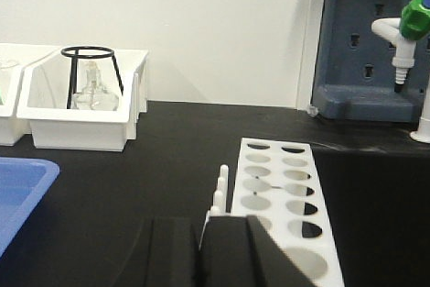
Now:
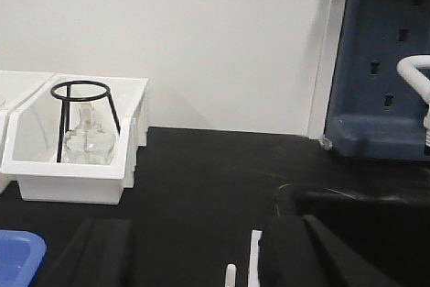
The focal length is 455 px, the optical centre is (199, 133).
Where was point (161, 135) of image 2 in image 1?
[161, 106]
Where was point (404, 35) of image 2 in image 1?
[380, 10]
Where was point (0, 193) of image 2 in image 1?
[14, 142]
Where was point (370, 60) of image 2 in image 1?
[351, 33]
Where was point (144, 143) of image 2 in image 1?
[144, 109]
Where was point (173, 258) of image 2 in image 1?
[172, 185]
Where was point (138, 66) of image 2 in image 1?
[139, 43]
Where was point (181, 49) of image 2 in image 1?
[178, 27]
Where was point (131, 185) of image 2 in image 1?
[133, 137]
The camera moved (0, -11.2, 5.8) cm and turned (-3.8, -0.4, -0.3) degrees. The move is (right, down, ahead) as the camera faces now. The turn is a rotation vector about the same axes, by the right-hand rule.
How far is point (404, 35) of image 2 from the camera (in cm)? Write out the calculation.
Same point in image 1: (380, 10)
Lens distortion: small
Without the rotation = (380, 10) rotated by (3.8, 0.4, 0.3) degrees = (388, -22)
Disparity in y = -22 − 35 = -57 px
Pixels from centre = -22 − 133 = -155 px
Depth = (focal length × move down − pixels from centre × move ahead) / disparity = (455 × (-11.2) − (-155) × 5.8) / (-57) = (-5096 − (-899)) / (-57) = -4197 / (-57) = 73.6 cm
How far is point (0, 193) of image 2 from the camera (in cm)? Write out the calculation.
Same point in image 1: (14, 142)
Lens distortion: small
Without the rotation = (14, 142) rotated by (3.8, 0.4, 0.3) degrees = (18, 111)
Disparity in y = 111 − 193 = -82 px
Pixels from centre = 111 − 133 = -22 px
Depth = (focal length × move down − pixels from centre × move ahead) / disparity = (455 × (-11.2) − (-22) × 5.8) / (-82) = (-5096 − (-127.6)) / (-82) = -4968.4 / (-82) = 60.6 cm
